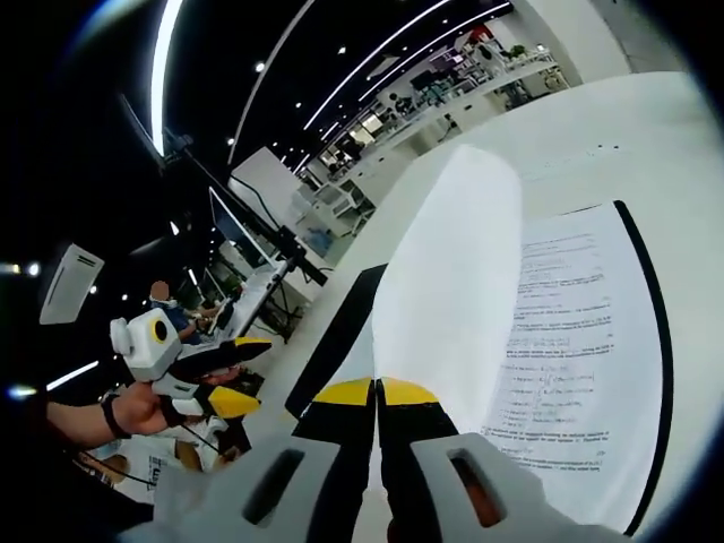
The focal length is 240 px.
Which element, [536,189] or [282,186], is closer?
[536,189]

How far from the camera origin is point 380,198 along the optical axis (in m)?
2.827

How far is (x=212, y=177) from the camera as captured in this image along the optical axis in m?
0.520

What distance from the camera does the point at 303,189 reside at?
3539mm

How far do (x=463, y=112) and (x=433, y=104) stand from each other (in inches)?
148.11

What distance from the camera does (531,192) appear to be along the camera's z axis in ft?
0.931

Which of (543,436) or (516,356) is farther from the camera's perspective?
(516,356)

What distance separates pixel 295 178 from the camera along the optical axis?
434.5 cm

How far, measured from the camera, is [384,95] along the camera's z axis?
4.477 meters

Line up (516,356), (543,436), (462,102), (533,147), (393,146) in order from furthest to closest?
1. (393,146)
2. (462,102)
3. (533,147)
4. (516,356)
5. (543,436)

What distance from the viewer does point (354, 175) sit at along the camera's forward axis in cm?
282.8

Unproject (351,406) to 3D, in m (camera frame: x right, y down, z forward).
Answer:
(-0.007, 0.047, 0.078)

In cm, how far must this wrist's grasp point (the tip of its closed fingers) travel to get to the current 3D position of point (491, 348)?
9.7

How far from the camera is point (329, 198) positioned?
326.9 centimetres

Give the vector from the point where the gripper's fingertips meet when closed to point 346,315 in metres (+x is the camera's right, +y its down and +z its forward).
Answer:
(-0.048, 0.007, 0.304)

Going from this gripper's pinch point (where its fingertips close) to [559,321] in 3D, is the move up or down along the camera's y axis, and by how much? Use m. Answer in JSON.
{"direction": "up", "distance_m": 0.026}

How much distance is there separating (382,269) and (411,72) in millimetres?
6111

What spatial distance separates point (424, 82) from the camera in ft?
13.187

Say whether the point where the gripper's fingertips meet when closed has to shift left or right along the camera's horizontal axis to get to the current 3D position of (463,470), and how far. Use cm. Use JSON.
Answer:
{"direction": "right", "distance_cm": 2.1}

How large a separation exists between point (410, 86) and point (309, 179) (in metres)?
3.339

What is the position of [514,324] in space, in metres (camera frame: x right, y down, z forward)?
(0.124, 0.041, 0.179)

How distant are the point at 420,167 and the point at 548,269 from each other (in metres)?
0.757

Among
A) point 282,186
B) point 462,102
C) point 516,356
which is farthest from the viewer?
point 282,186

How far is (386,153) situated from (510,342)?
2.615 meters

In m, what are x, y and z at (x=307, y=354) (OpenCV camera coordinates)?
(-0.123, 0.148, 0.431)

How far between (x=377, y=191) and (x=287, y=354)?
2585 mm

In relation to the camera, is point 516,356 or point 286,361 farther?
point 286,361
